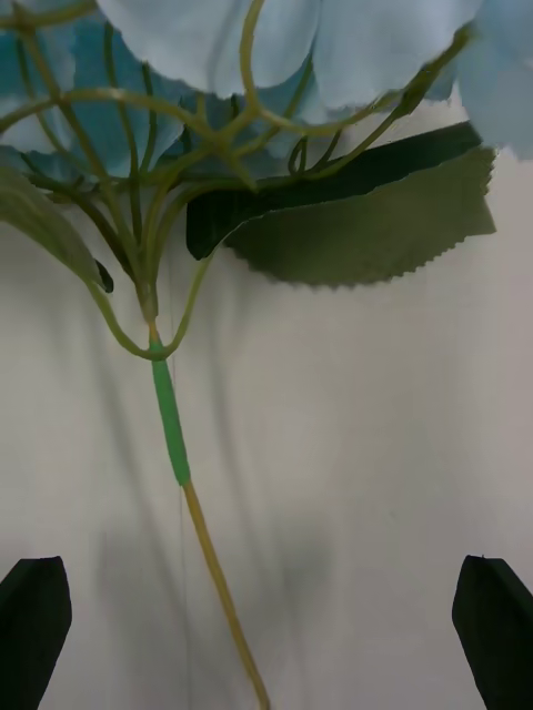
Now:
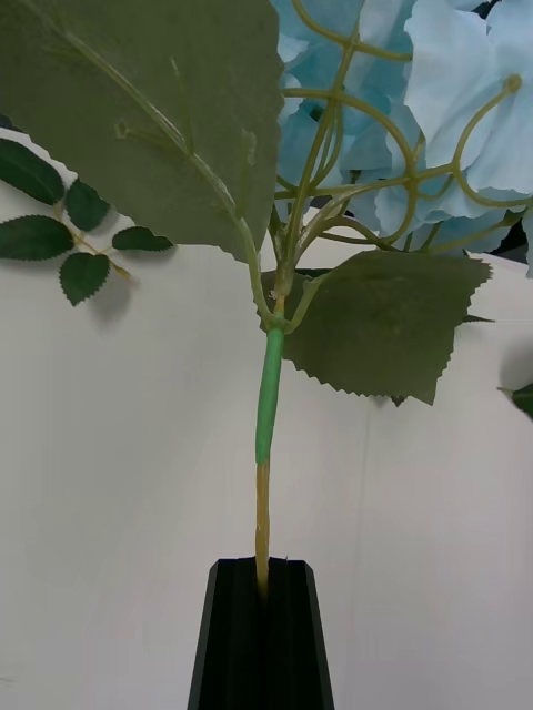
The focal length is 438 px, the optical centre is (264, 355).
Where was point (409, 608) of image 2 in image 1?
[318, 407]
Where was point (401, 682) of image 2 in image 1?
[315, 558]
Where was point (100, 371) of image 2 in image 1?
out of view
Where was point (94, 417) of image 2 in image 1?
out of view
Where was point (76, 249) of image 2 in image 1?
out of view
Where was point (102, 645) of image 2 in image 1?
out of view
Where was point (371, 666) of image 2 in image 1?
[239, 536]
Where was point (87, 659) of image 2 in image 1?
out of view
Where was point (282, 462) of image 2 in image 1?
out of view
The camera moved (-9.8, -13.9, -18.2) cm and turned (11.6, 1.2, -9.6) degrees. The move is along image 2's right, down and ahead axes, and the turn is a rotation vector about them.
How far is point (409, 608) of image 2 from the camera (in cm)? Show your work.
In image 1: (318, 407)
Lens distortion: small
Without the rotation = (318, 407) rotated by (-11.6, -1.2, 9.6) degrees = (294, 508)
Parallax in x = 294 − 409 = -115 px
Pixels from centre = 294 − 264 = 30 px
Depth = (focal length × move right − pixels from centre × move ahead) / parallax = (438 × (-9.8) − 30 × (-18.2)) / (-115) = (-4292.4 − (-546)) / (-115) = -3746.4 / (-115) = 32.6 cm
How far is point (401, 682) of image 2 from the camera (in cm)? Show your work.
In image 1: (315, 558)
Lens distortion: too large to triangulate
Depth ≈ 30.7 cm
